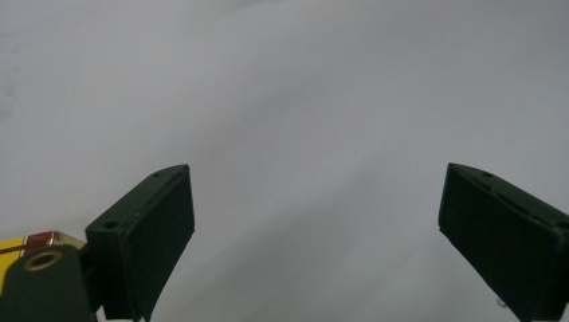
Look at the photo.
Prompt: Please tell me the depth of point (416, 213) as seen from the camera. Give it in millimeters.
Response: Approximately 137mm.

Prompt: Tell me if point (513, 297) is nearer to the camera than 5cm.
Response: no

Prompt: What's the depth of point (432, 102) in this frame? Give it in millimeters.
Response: Estimated at 169mm.

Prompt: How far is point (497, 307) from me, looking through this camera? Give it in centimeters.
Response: That's 11.6cm.

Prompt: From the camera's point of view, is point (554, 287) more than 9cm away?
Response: no

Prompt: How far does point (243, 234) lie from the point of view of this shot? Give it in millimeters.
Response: Estimated at 137mm.

